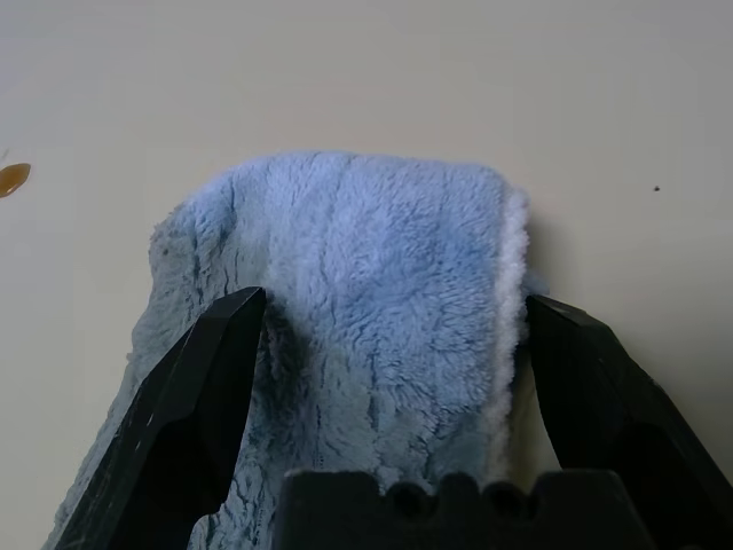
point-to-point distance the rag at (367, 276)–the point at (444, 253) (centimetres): 2.1
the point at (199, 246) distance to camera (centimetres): 13.3
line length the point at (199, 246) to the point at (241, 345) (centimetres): 4.5
